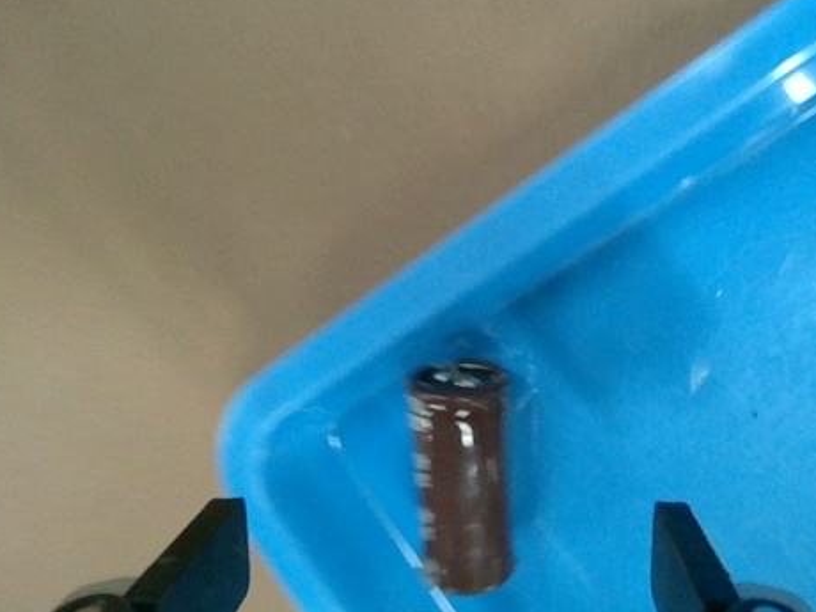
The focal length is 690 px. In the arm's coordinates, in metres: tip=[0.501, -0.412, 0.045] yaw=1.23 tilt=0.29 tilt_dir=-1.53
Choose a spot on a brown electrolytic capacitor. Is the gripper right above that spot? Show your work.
Brown electrolytic capacitor: at (462, 476)
Where the gripper would land: (475, 496)
Offset right in the picture ≈ -0.004 m
Offset up in the picture ≈ 0.006 m
Picture right, in the arm's axes = (cos(yaw), sin(yaw)) = (cos(1.23), sin(1.23)) = (0.334, 0.942)
Picture up, in the arm's axes = (-sin(yaw), cos(yaw)) = (-0.942, 0.334)
Move = offset right · picture right + offset up · picture up = -0.004 · (0.334, 0.942) + 0.006 · (-0.942, 0.334) = (-0.007, -0.002) m
New position = tip + move = (0.501, -0.412) + (-0.007, -0.002) = (0.494, -0.414) m
Length of the move = √((-0.007)² + (-0.002)²) = 0.007 m
Lined up (within 0.02 m)? 0.007 < 0.02, so yes
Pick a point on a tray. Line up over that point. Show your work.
Tray: at (772, 306)
Where the gripper would land: (475, 496)
Offset right in the picture ≈ 0.075 m
Offset up in the picture ≈ 0.049 m
Picture right, in the arm's axes = (cos(yaw), sin(yaw)) = (cos(1.23), sin(1.23)) = (0.334, 0.942)
Picture up, in the arm's axes = (-sin(yaw), cos(yaw)) = (-0.942, 0.334)
Move = offset right · picture right + offset up · picture up = 0.075 · (0.334, 0.942) + 0.049 · (-0.942, 0.334) = (-0.021, 0.087) m
New position = tip + move = (0.501, -0.412) + (-0.021, 0.087) = (0.480, -0.325) m
Length of the move = √((-0.021)² + 0.087²) = 0.089 m
Lined up before the move (within 0.02 m)? 0.089 ≥ 0.02, so no
